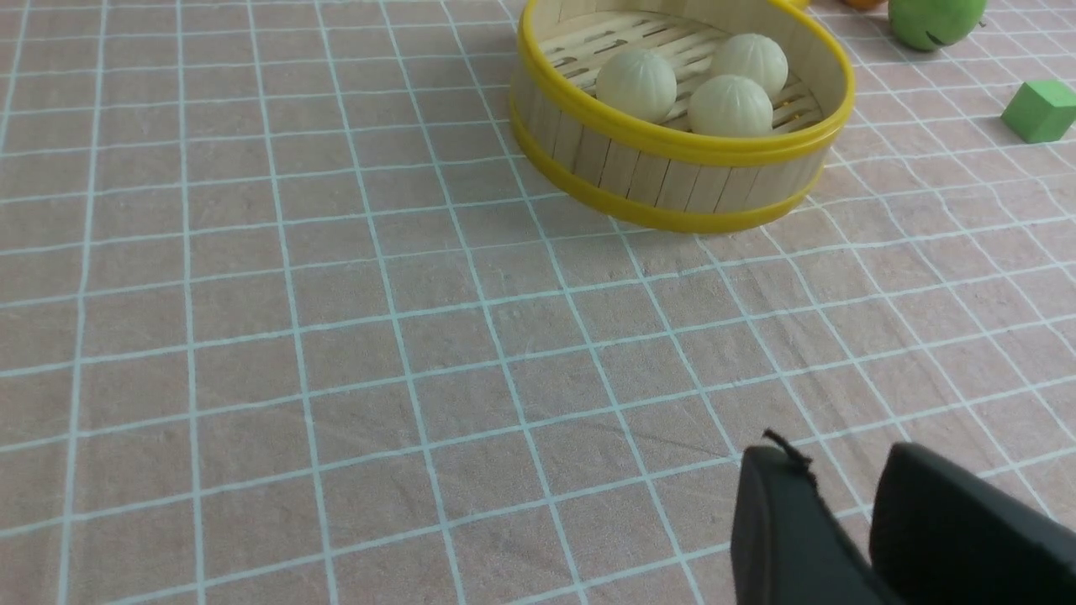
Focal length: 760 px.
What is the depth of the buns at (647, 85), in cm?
48.1
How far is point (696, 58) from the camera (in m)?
0.552
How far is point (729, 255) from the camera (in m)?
0.481
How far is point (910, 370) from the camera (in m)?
0.440
